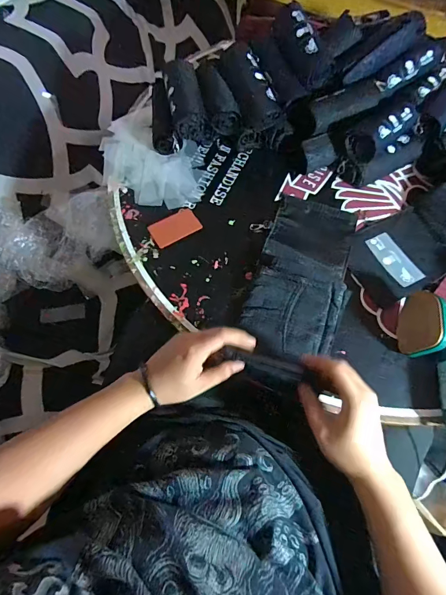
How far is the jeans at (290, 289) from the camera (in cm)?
56.0
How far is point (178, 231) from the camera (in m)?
0.619
